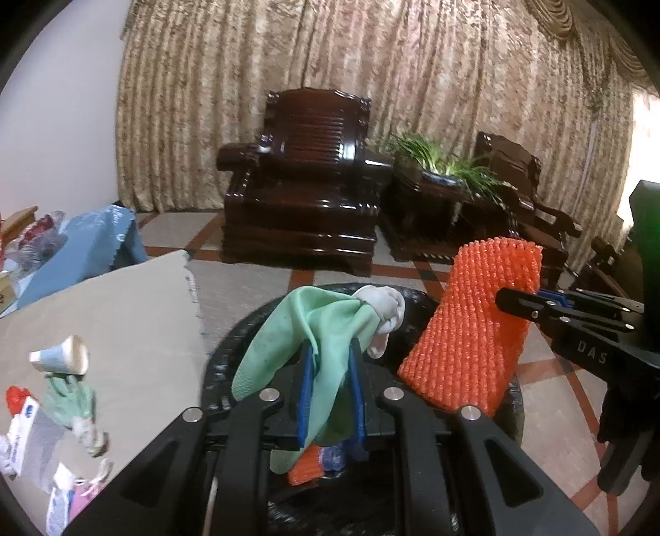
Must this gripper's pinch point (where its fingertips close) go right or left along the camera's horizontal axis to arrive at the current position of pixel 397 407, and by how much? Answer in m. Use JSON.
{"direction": "right", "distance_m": 0.021}

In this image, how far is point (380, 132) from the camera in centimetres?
154.9

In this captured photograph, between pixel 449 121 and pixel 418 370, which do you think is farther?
pixel 449 121

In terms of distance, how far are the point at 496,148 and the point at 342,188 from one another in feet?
4.290

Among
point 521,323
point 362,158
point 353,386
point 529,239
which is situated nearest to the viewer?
point 353,386

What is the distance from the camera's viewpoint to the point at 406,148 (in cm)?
136.9

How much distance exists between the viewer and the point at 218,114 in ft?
4.902

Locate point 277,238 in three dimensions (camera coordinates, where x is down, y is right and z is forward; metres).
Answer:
(-0.204, -0.256, 1.204)

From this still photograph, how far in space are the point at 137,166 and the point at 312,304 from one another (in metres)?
2.475

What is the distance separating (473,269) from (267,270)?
1.169 meters

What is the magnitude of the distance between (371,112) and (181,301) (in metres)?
1.769

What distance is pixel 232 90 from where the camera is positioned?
4.593 feet

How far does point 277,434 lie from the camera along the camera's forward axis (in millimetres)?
63

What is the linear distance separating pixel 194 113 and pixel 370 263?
69.96 inches

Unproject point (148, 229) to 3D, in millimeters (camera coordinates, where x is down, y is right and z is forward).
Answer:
(-395, -1410, 1559)

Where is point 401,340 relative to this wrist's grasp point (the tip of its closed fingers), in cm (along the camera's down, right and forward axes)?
(5.1, 10.3, 21.9)

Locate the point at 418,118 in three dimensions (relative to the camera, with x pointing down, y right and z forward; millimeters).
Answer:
(-1169, 638, 1467)

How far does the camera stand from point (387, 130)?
5.004ft

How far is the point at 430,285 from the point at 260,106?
1.657 metres

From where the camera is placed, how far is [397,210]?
4.828ft

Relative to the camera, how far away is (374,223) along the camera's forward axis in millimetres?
1175

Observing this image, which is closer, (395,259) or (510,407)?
(510,407)

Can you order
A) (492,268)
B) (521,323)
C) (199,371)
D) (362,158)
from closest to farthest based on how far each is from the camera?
(521,323) < (492,268) < (199,371) < (362,158)

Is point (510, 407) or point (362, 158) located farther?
point (362, 158)

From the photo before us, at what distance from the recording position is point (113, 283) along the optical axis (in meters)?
0.334

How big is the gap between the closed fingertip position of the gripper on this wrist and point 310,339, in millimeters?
19

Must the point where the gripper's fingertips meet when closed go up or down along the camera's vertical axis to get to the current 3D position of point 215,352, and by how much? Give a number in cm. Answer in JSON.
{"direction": "down", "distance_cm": 3.9}
